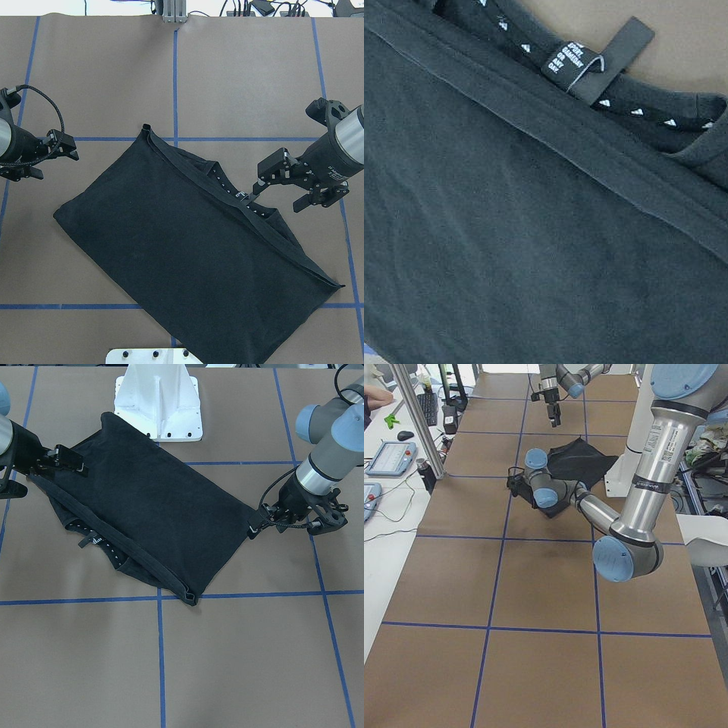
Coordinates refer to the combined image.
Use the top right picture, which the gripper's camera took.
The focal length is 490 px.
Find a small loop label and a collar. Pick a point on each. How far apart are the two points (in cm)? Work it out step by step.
Small loop label: pixel (594, 57), depth ≈ 28.0 cm
Collar: pixel (647, 122), depth ≈ 28.6 cm
Offset across the image ≈ 4.9 cm
Depth offset = 28.6 - 28.0 = 0.6 cm
Distance = √(offset across the image² + depth offset²) = √(4.9² + 0.6²) = 4.9 cm
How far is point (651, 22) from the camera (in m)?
0.271
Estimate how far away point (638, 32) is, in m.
0.274
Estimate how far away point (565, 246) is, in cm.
33.0
